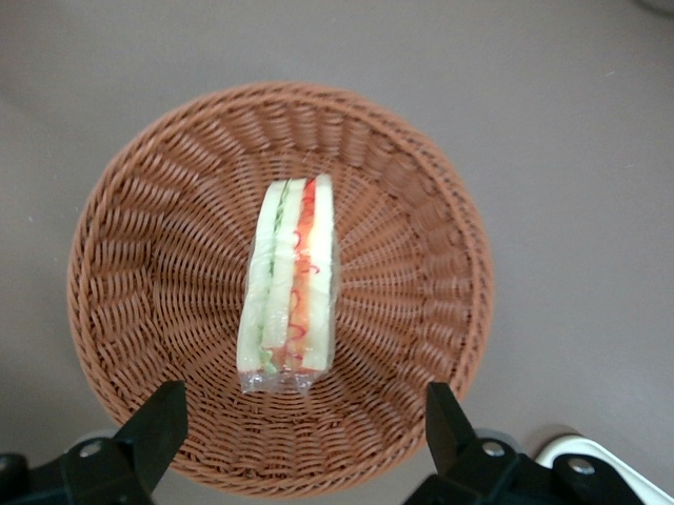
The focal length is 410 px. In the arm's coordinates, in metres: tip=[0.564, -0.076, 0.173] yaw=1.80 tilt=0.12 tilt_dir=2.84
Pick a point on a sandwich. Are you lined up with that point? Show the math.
Sandwich: at (290, 284)
Going straight down, the gripper lands at: (310, 350)
Error right in the image: about -0.012 m
Error up in the image: about 0.033 m
Image right, in the arm's axes = (cos(yaw), sin(yaw)) = (cos(1.80), sin(1.80)) = (-0.227, 0.974)
Image up, in the arm's axes = (-sin(yaw), cos(yaw)) = (-0.974, -0.227)
Move = error right * image right + error up * image up = -0.012 * (-0.227, 0.974) + 0.033 * (-0.974, -0.227) = (-0.029, -0.019) m
New position = tip + move = (0.564, -0.076) + (-0.029, -0.019) = (0.535, -0.095) m
Distance to move = sqrt((-0.029)^2 + (-0.019)^2) = 0.035 m
Lined up (within 0.02 m)? 0.035 >= 0.02, so no
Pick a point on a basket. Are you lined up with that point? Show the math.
Basket: at (421, 209)
Going straight down, the gripper lands at: (310, 350)
Error right in the image: about 0.084 m
Error up in the image: about 0.079 m
Image right, in the arm's axes = (cos(yaw), sin(yaw)) = (cos(1.80), sin(1.80)) = (-0.227, 0.974)
Image up, in the arm's axes = (-sin(yaw), cos(yaw)) = (-0.974, -0.227)
Move = error right * image right + error up * image up = 0.084 * (-0.227, 0.974) + 0.079 * (-0.974, -0.227) = (-0.096, 0.064) m
New position = tip + move = (0.564, -0.076) + (-0.096, 0.064) = (0.468, -0.012) m
Distance to move = sqrt((-0.096)^2 + 0.064^2) = 0.115 m
Lined up (within 0.02 m)? 0.115 >= 0.02, so no
